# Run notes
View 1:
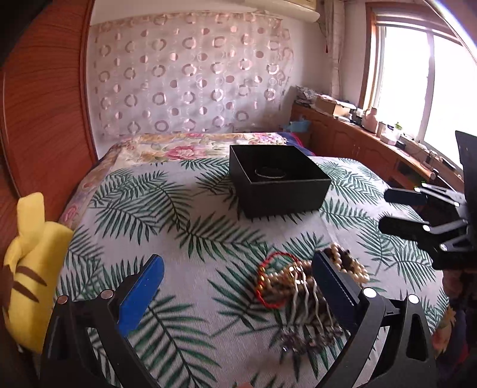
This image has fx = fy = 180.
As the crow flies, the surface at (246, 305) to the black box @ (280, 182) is 15 centimeters.
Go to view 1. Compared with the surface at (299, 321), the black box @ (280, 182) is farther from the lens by 8 centimeters.
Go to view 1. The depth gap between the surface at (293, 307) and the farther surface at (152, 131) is 166 centimeters.
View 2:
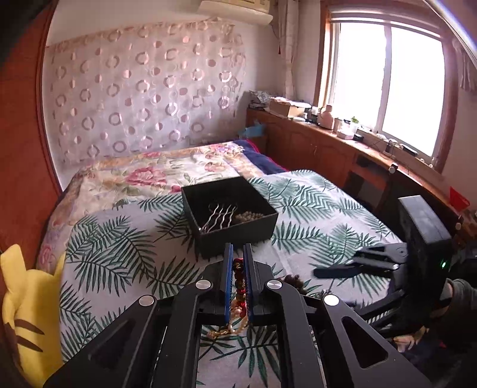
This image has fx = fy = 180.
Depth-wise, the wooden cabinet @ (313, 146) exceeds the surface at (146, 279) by 125 centimeters.
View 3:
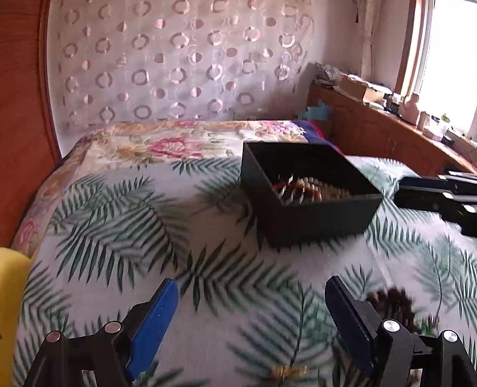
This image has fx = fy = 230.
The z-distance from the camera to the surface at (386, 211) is 28 centimeters.
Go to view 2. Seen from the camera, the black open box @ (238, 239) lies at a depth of 27 centimeters.
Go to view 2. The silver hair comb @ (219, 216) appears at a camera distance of 32 centimeters.
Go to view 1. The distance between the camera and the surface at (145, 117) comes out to 169 centimeters.
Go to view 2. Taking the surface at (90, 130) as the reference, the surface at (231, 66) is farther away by 35 centimeters.
